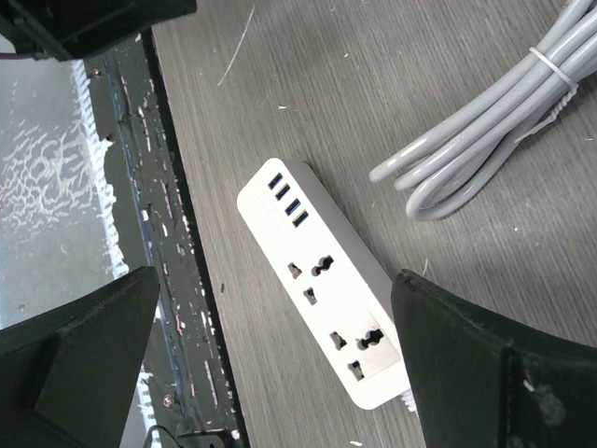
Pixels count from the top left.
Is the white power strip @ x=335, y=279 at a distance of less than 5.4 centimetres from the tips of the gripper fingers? nope
